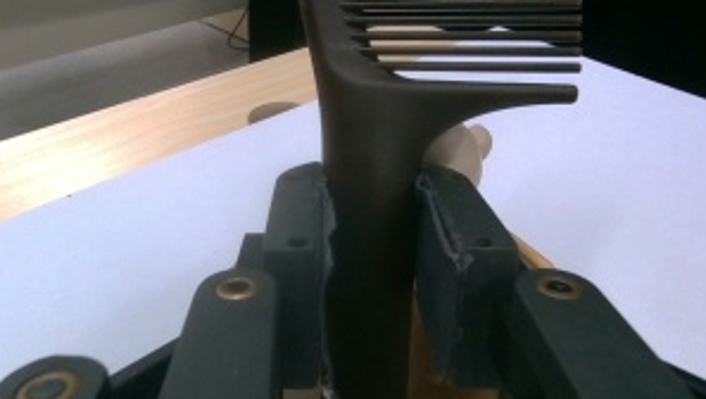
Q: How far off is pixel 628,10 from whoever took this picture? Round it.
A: The depth is 31 inches.
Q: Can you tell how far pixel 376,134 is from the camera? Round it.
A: I'd say 3 inches.
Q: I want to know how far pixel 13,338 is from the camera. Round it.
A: 7 inches from the camera.
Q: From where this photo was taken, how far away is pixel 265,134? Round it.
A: Around 11 inches.
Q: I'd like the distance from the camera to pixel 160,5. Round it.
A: Approximately 54 inches.
